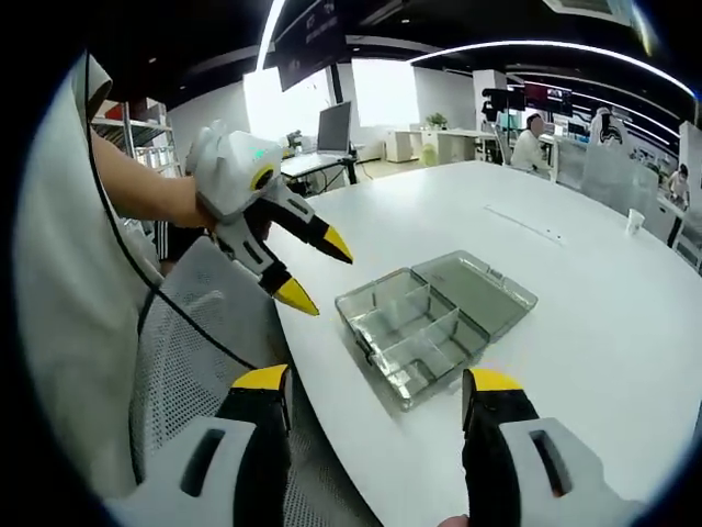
Question: How far into the scene is the spot at (514,234), counting from the camera?
Answer: Close to 45.2 centimetres.

Question: How far away does the spot at (394,97) sit from the point where this was shot?
Answer: Looks like 395.3 centimetres.

Question: What distance is the spot at (398,76) from the camera at?
Answer: Roughly 369.9 centimetres from the viewpoint.

Question: is the spot at (200,138) closer than 30 centimetres to the camera
Answer: yes

Question: Along the viewing direction, how far away is the spot at (425,78)?
Answer: Approximately 389.4 centimetres.

Question: The spot at (474,399) or the spot at (490,181): which one is nearer the camera?
Answer: That's the spot at (474,399).

